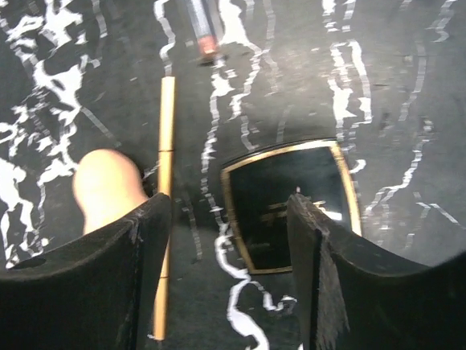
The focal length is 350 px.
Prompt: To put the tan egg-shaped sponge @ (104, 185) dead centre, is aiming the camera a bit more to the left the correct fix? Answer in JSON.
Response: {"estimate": "yes"}

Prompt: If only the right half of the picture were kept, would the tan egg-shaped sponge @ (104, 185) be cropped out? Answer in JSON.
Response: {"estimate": "yes"}

